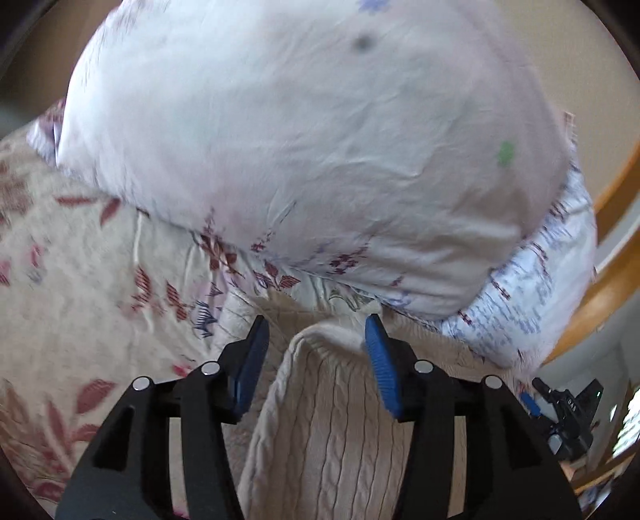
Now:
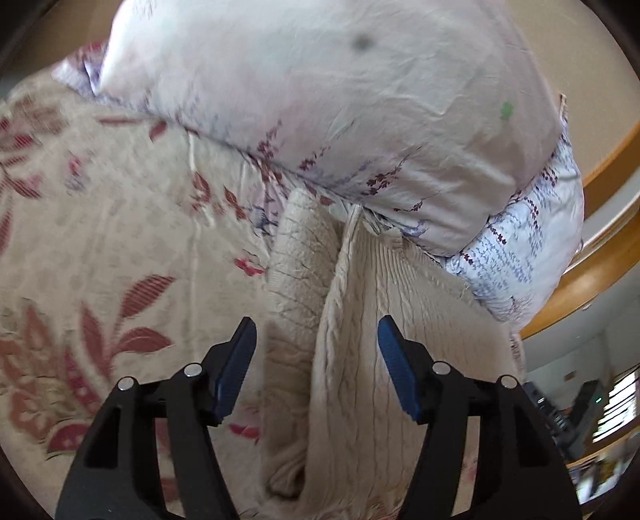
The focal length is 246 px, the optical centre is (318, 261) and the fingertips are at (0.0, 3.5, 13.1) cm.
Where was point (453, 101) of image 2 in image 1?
[431, 154]
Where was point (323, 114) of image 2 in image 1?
[256, 197]
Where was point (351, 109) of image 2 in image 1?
[289, 187]
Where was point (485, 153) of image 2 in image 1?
[478, 210]
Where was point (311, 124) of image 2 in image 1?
[245, 210]
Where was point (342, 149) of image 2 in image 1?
[289, 233]
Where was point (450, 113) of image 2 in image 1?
[428, 172]
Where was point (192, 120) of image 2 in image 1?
[137, 202]
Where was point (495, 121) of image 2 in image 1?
[491, 169]
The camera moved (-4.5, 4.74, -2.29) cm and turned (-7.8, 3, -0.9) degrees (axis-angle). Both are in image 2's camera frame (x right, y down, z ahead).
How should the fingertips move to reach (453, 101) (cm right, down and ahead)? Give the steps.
In image 1: (431, 154)
Lens distortion: too large to triangulate
Depth by eye ~ 14.1 cm
Right of the camera ~ 10.6 cm
Down from the camera ~ -12.6 cm
Offset = (right, down, depth) - fingertips = (10.6, -12.6, 14.1) - (0.0, 3.5, 13.1) = (10.6, -16.1, 1.0) cm
Between the fingers? no
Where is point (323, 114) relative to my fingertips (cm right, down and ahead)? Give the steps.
In image 1: (256, 197)
Lens distortion: large, but it mostly cancels out here
Without the rotation = (256, 197) rotated by (7.8, -3, 0.9) degrees = (240, 157)
Shift in x = 240 - 323 = -83 px
Pixels from centre = 240 - 318 = -78 px
Depth = (focal length * move right - pixels from centre * move ahead) / shift = (246 * (-4.5) - (-78) * (-2.29)) / (-83) = (-1107 - 178.62) / (-83) = -1285.62 / (-83) = 15.5 cm
Right of the camera ~ 0.3 cm
Down from the camera ~ -10.6 cm
Offset = (right, down, depth) - fingertips = (0.3, -10.6, 15.5) - (0.0, 3.5, 13.1) = (0.3, -14.1, 2.4) cm
Between the fingers? no
